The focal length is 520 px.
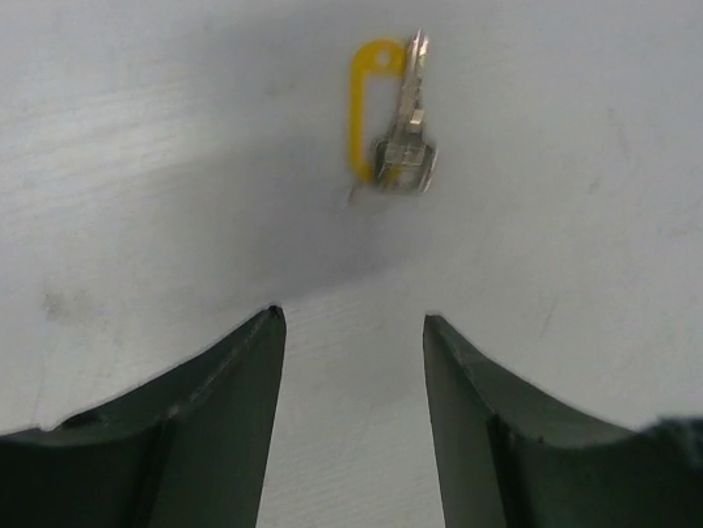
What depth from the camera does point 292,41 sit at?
0.541 ft

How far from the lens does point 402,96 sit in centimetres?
17.7

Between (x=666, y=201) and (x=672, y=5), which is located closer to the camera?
(x=672, y=5)

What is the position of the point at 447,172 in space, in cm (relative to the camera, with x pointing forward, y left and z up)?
(18.8, -3.5, 3.4)

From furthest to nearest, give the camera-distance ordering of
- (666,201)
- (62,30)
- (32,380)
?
(666,201)
(32,380)
(62,30)

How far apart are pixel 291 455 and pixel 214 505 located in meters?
0.127

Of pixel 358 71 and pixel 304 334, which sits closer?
pixel 358 71

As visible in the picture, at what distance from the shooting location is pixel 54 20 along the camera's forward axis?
0.495 ft

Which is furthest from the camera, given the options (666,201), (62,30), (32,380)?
(666,201)

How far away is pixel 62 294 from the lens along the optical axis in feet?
0.569

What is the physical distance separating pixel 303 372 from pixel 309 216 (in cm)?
6.1

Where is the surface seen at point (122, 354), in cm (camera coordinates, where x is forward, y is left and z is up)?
(18.3, 8.1, -3.2)

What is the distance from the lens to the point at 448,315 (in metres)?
0.205

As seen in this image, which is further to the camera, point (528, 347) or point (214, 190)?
point (528, 347)

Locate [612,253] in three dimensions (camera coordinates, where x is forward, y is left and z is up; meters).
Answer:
(0.213, -0.110, 0.004)

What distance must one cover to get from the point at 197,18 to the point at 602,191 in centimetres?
16.2

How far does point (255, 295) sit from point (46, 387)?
0.259 feet

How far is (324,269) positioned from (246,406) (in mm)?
87

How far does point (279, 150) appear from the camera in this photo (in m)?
0.174

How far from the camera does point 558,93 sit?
0.188m

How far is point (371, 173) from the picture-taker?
0.182 metres

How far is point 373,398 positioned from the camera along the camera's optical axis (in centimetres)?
21.0

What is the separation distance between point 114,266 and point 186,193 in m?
0.035
